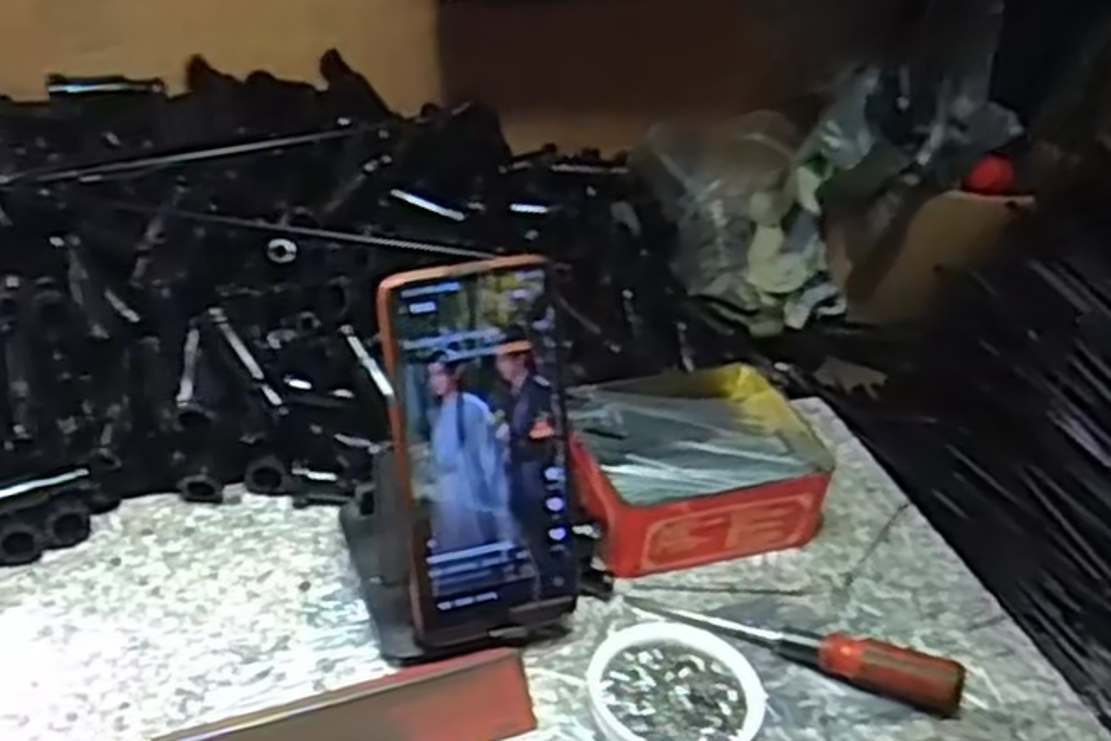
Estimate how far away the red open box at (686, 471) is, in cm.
61.4
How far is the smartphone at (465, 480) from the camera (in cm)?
50.6
